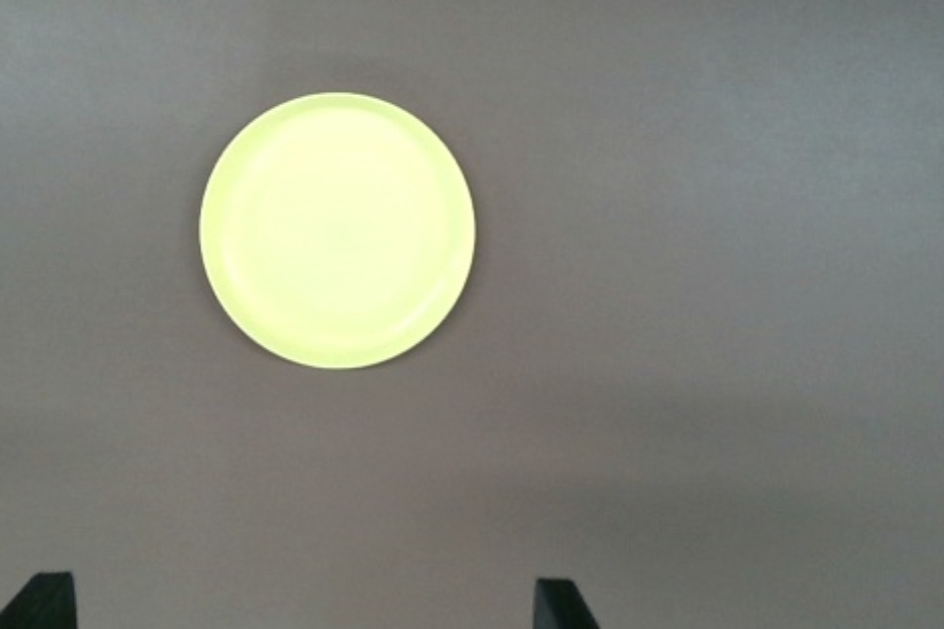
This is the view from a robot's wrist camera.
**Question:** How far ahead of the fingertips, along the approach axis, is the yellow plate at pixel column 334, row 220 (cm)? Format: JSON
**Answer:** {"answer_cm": 38.2}

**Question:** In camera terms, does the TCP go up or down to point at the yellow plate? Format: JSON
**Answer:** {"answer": "up"}

